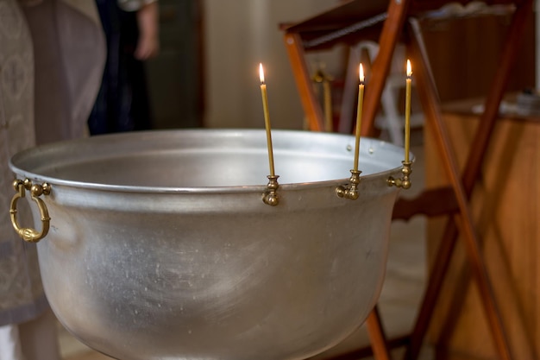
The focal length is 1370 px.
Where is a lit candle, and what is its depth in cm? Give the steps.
Pixel: (266, 118)
Opposite edges: (260, 64), (273, 175)
Apparent size = √((273 - 260)² + (175 - 64)²) = 112 px
Actual size ≈ 17.1 cm
Distance = focal length × actual size / apparent size = 1370 × 17.1 / 112 = 209.2 cm
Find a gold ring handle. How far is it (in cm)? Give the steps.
Pixel: (40, 205)
Opposite edges: (28, 179), (33, 242)
Apparent size = √((33 - 28)² + (242 - 179)²) = 63 px
Actual size ≈ 10.4 cm
Distance = focal length × actual size / apparent size = 1370 × 10.4 / 63 = 226.2 cm
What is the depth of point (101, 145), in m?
2.701
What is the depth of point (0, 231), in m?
2.918
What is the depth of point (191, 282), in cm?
216.7
